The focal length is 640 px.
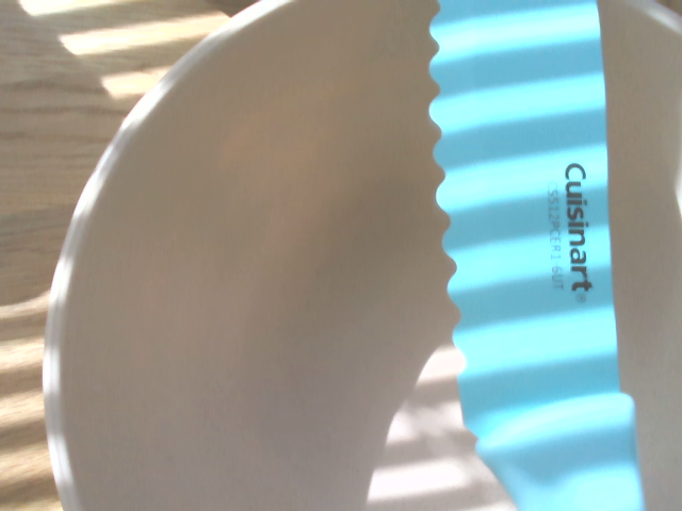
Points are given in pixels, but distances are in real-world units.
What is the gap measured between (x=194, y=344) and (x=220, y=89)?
76 millimetres

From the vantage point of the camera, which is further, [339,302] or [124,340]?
[339,302]

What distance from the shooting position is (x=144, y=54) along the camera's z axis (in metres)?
0.253

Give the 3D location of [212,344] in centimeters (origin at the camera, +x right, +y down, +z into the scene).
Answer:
(-4.0, 2.7, 19.9)

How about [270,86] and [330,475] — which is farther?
[330,475]

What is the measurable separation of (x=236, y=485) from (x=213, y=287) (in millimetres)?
61

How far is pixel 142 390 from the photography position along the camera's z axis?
0.171 meters

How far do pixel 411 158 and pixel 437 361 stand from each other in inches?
2.89

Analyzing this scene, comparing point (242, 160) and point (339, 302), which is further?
point (339, 302)

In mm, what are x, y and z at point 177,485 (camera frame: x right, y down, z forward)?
(-44, 62, 177)

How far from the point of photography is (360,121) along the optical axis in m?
0.199

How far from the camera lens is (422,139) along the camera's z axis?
0.211 m

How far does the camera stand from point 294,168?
0.201 meters

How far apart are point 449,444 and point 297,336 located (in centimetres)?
6.6

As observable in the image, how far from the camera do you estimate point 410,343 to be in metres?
0.231

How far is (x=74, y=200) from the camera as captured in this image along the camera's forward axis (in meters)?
0.245

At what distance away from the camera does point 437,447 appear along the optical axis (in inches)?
9.01

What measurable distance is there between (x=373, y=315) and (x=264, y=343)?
0.041m

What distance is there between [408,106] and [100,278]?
10.3cm

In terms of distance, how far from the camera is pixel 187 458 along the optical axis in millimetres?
184

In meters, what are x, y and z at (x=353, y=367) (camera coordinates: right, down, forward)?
(0.004, 0.039, 0.228)
